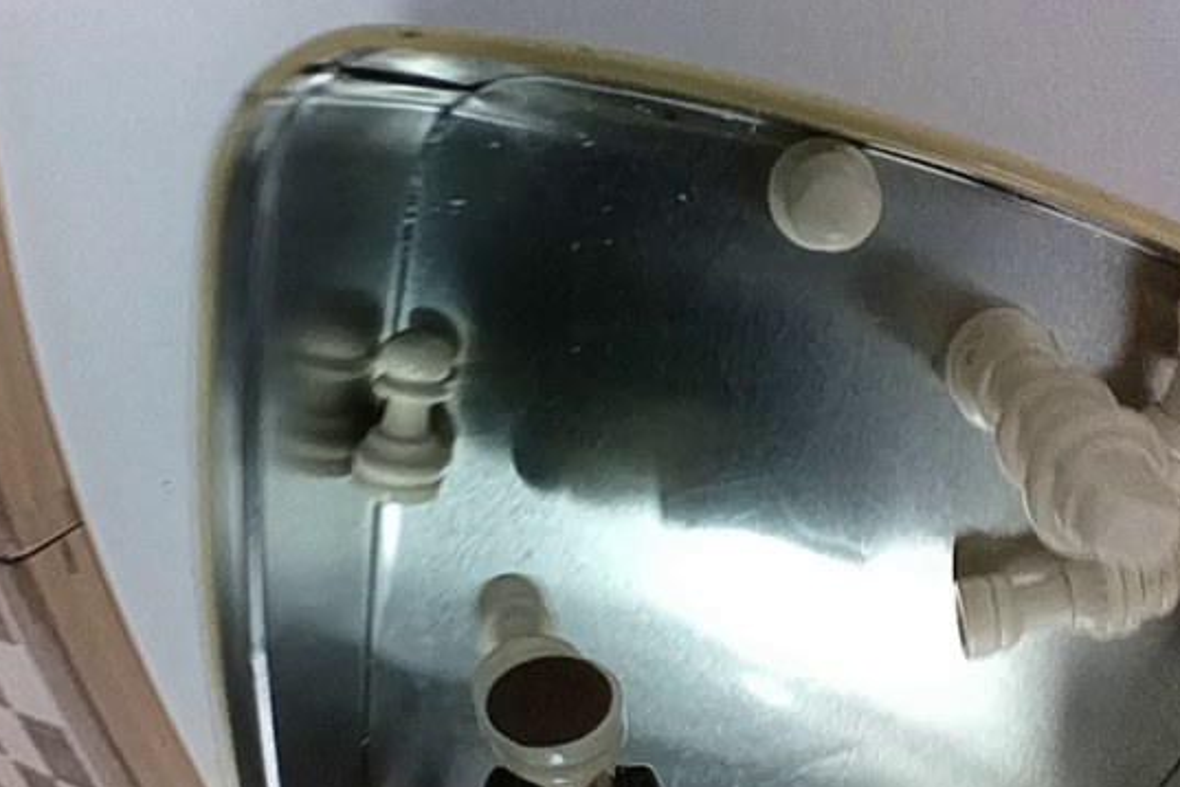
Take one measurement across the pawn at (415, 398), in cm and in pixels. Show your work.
Real size ≈ 2.8 cm
Opposite edges: (391, 500), (430, 335)
Size in pixels = √((430 − 391)² + (500 − 335)²) = 170 px
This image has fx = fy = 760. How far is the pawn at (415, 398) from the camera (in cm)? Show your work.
Distance from the camera = focal length × real size / size in pixels = 760 × 2.8 / 170 = 12.5 cm
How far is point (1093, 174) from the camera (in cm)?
9.6
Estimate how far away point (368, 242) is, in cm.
10.7
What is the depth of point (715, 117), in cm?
10.6
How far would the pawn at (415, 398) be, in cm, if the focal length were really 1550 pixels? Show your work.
Distance from the camera = focal length × real size / size in pixels = 1550 × 2.8 / 170 = 25.5 cm
